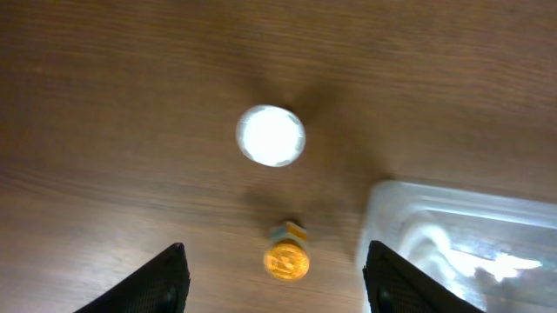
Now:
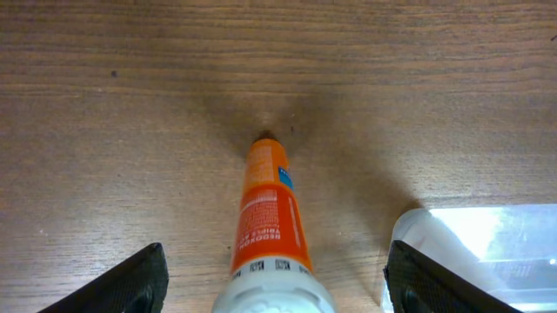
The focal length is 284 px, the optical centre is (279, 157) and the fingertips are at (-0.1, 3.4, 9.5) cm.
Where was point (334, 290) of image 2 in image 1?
[319, 242]
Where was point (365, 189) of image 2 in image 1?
[353, 159]
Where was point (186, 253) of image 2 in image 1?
[212, 186]
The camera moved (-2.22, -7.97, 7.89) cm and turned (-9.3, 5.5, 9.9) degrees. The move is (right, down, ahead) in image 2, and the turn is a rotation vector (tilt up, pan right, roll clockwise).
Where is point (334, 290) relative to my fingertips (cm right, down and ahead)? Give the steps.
Same point in image 1: (319, 242)
Lens distortion: small
Corrected for the turn = (319, 242) rotated by (9.3, -5.5, -9.9) degrees = (300, 188)
Disparity in y = 188 - 290 = -102 px
Pixels from centre = 188 - 157 = 31 px
Depth = (focal length * move down - pixels from centre * move ahead) / disparity = (284 * (-7.97) - 31 * 7.89) / (-102) = (-2263.48 - 244.59) / (-102) = -2508.07 / (-102) = 24.6 cm
Right of the camera: about 4.8 cm
Down from the camera: about 11.7 cm
Offset = (right, down, depth) - fingertips = (4.8, 11.7, 24.6) - (-0.1, 3.4, 9.5) = (4.9, 8.3, 15.1) cm
Between the fingers? no
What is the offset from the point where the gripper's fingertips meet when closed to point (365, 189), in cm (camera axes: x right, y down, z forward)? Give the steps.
Same point in image 1: (353, 159)
Lens distortion: small
Corrected for the turn = (353, 159) rotated by (9.3, -5.5, -9.9) degrees = (321, 103)
Disparity in y = 103 - 189 = -86 px
Pixels from centre = 103 - 157 = -54 px
Depth = (focal length * move down - pixels from centre * move ahead) / disparity = (284 * (-7.97) - (-54) * 7.89) / (-86) = (-2263.48 - (-426.06)) / (-86) = -1837.42 / (-86) = 21.4 cm
Right of the camera = (x - centre x) * depth / focal length = (365 - 279) * 21.4 / 284 = 6.5 cm
Down from the camera = (y - centre y) * depth / focal length = (189 - 157) * 21.4 / 284 = 2.4 cm
Offset = (right, down, depth) - fingertips = (6.5, 2.4, 21.4) - (-0.1, 3.4, 9.5) = (6.6, -1.0, 11.9) cm
Between the fingers? no
